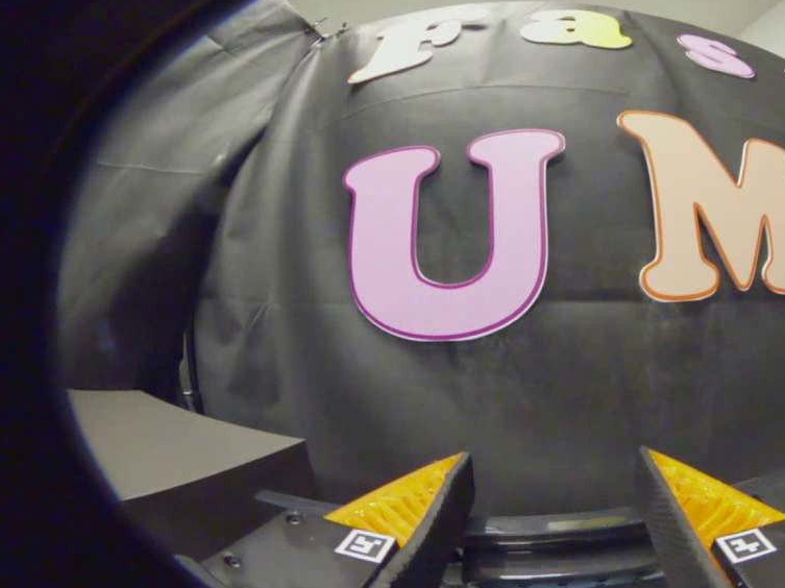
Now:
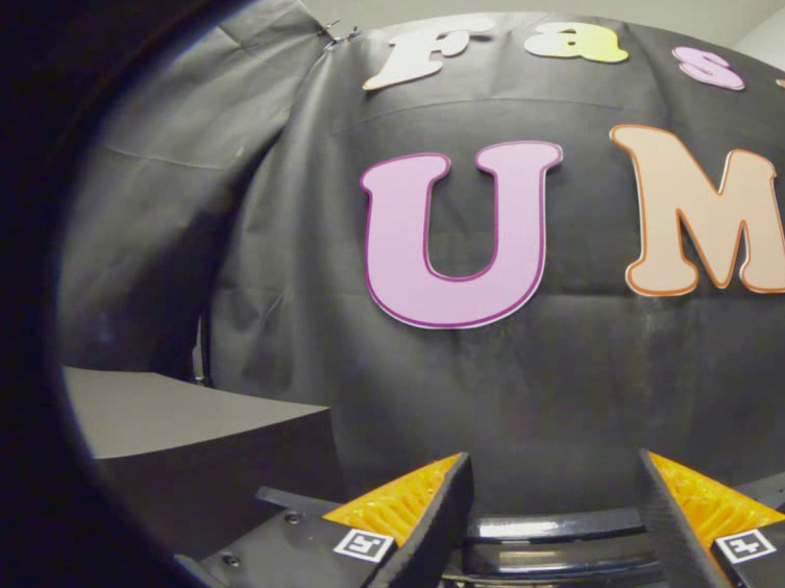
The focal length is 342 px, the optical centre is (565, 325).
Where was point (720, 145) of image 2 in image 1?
[736, 134]
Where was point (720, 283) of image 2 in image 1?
[742, 284]
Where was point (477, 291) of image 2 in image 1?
[473, 298]
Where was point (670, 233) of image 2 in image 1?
[688, 229]
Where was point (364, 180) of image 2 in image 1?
[347, 178]
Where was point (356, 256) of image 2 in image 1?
[340, 262]
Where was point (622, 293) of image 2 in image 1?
[635, 298]
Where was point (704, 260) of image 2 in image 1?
[724, 259]
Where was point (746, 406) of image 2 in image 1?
[767, 417]
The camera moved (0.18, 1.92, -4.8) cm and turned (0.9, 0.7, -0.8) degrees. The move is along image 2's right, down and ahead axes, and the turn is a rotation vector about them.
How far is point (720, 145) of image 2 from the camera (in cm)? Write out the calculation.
Match in image 1: (736, 134)
Lens distortion: too large to triangulate
Depth by eye ≈ 47.5 cm
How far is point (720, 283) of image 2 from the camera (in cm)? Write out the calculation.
Match in image 1: (742, 284)
Lens distortion: too large to triangulate
Depth by eye ≈ 46.1 cm
